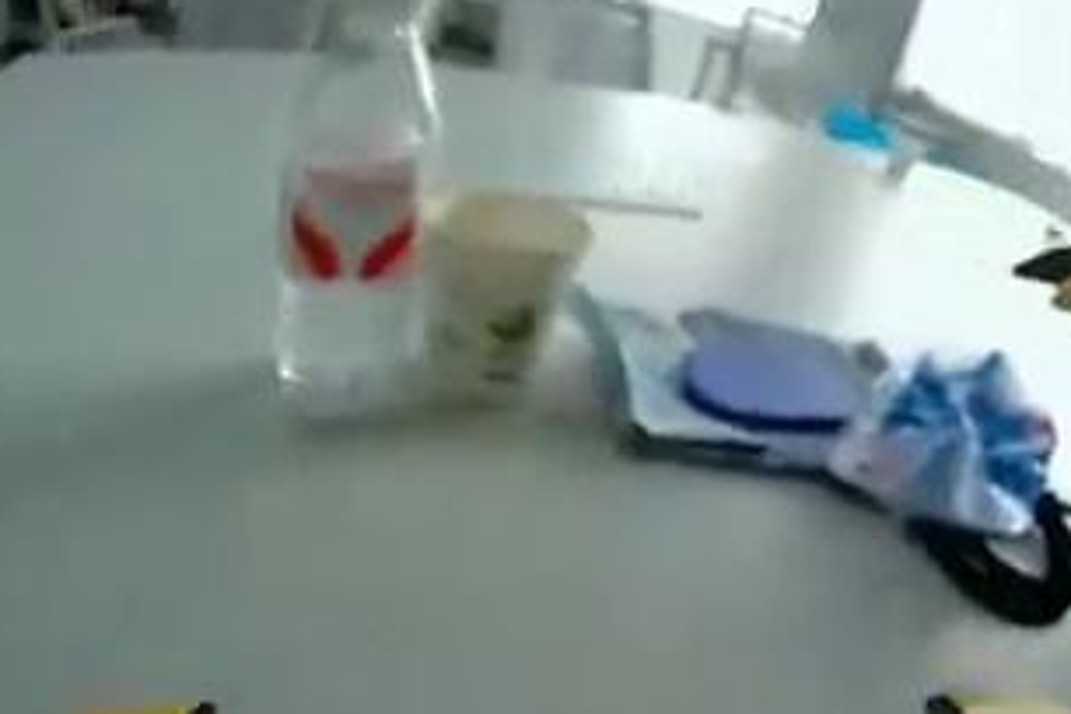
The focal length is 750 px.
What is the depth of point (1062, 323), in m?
0.723
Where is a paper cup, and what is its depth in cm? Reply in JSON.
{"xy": [498, 250], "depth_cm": 28.2}
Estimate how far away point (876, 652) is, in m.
0.250
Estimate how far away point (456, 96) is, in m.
0.882
